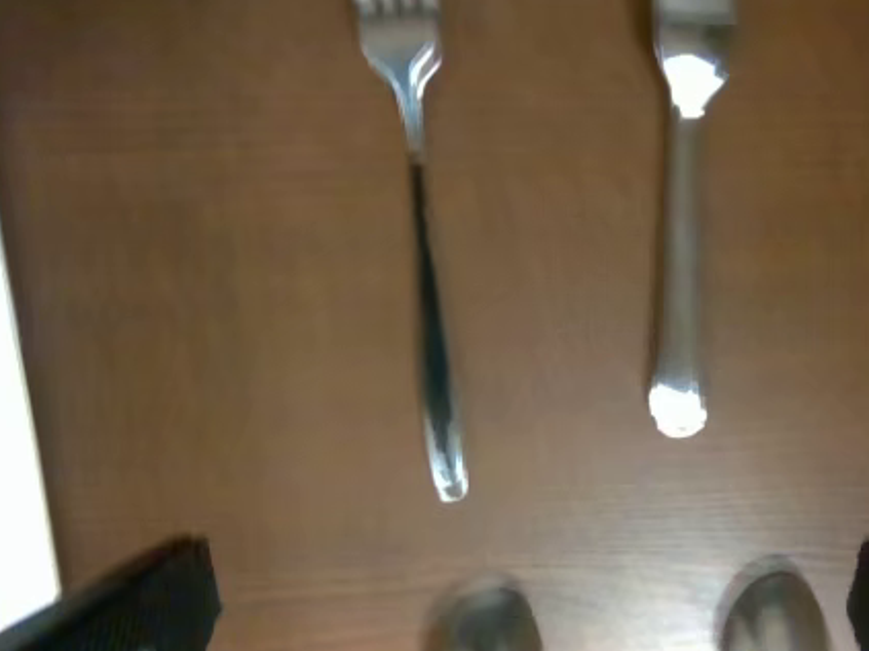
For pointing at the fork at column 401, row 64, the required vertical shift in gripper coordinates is up.
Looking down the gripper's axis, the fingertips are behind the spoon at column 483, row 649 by 11.2 centimeters.
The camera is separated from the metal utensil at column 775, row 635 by 27.3 centimeters.
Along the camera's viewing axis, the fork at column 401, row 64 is 23.0 centimeters out.
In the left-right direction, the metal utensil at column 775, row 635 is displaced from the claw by 10.2 centimeters to the right.
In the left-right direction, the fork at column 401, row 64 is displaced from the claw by 4.4 centimeters to the left.
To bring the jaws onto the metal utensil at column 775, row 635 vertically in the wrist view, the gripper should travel 15.8 centimeters down.
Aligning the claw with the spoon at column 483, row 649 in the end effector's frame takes 1.7 centimeters to the left and 15.3 centimeters down.
